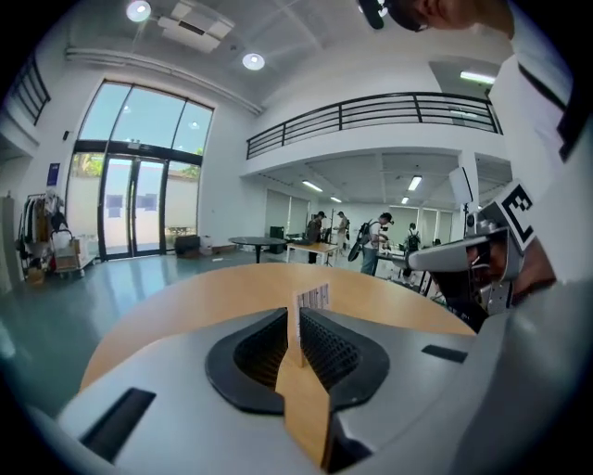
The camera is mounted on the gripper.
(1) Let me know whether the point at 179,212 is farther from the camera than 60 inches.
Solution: yes
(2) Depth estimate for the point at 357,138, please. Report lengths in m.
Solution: around 1.859 metres
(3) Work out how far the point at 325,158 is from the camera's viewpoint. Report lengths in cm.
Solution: around 238.2 centimetres
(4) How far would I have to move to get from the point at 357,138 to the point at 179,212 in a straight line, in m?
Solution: around 4.102 metres
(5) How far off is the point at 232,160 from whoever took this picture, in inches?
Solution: around 136.6 inches
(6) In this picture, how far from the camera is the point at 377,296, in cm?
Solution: around 45.2 centimetres
